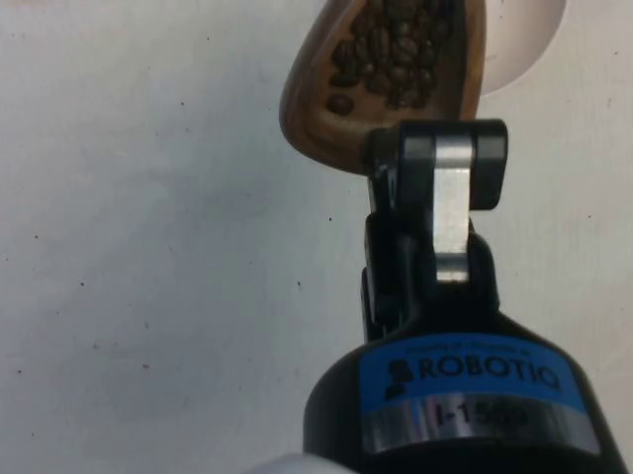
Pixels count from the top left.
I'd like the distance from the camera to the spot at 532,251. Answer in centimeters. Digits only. 48.3
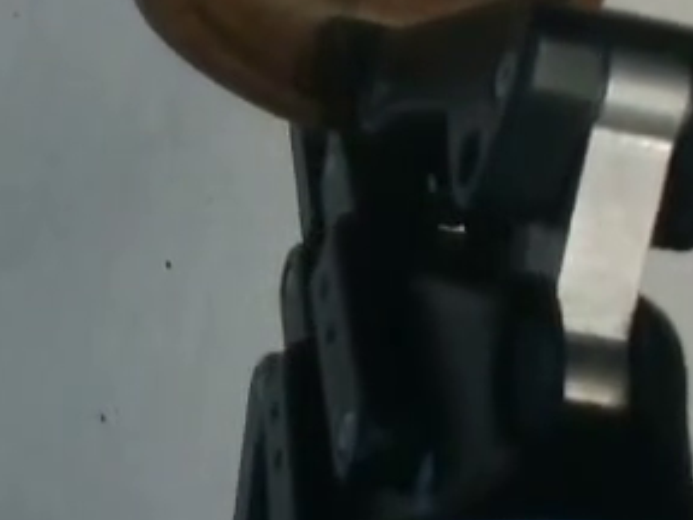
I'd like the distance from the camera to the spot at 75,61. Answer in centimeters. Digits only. 44.8
